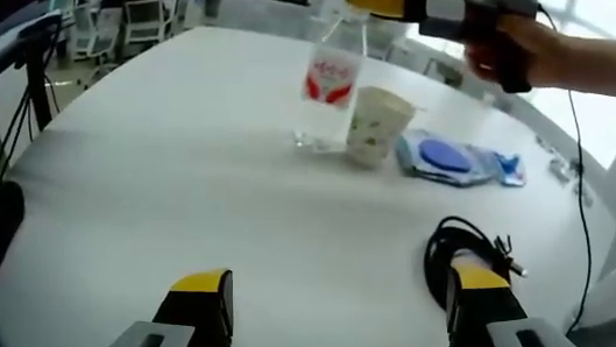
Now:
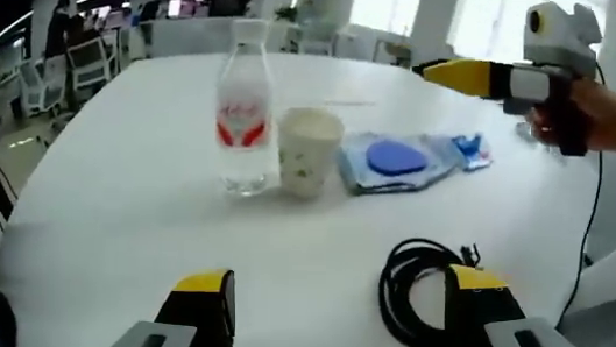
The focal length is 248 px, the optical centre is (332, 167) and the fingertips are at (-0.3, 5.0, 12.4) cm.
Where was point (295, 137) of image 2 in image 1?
[377, 107]
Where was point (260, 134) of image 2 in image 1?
[344, 96]
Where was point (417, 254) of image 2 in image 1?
[459, 234]
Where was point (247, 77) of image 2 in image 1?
[346, 43]
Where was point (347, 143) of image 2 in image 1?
[406, 133]
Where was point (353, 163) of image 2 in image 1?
[411, 149]
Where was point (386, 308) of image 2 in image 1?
[430, 271]
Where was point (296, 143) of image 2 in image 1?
[375, 112]
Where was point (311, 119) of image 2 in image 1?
[390, 97]
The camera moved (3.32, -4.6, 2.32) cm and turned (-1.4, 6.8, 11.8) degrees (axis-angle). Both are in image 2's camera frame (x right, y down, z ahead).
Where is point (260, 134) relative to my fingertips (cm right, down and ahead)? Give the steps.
Same point in image 1: (344, 96)
Lens distortion: small
Without the rotation = (344, 96) rotated by (1.4, -6.8, -11.8) degrees = (299, 91)
Shift in y = 91 − 134 = -43 px
Pixels from centre = 91 − 167 = -76 px
Depth = (focal length × move down − pixels from centre × move ahead) ÷ shift = (248 × (-4.6) − (-76) × 2.32) ÷ (-43) = (-1140.8 − (-176.32)) ÷ (-43) = -964.48 ÷ (-43) = 22.4 cm
Right of the camera ≈ -6.8 cm
Down from the camera ≈ -3.1 cm
Offset = (right, down, depth) − fingertips = (-6.8, -3.1, 22.4) − (-0.3, 5.0, 12.4) = (-6.5, -8.1, 10.0) cm
Is that point where the fingertips would close? no
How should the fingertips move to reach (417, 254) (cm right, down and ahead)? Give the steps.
Same point in image 1: (459, 234)
Lens distortion: significant, but it mostly cancels in the depth
Without the rotation = (459, 234) rotated by (1.4, -6.8, -11.8) degrees = (433, 201)
Shift in y = 201 − 254 = -53 px
Pixels from centre = 201 − 167 = 34 px
Depth = (focal length × move down − pixels from centre × move ahead) ÷ shift = (248 × (-4.6) − 34 × 2.32) ÷ (-53) = (-1140.8 − 78.88) ÷ (-53) = -1219.68 ÷ (-53) = 23.0 cm
Right of the camera ≈ 8.6 cm
Down from the camera ≈ 8.8 cm
Offset = (right, down, depth) − fingertips = (8.6, 8.8, 23.0) − (-0.3, 5.0, 12.4) = (8.9, 3.8, 10.6) cm
Is that point where the fingertips would close? no
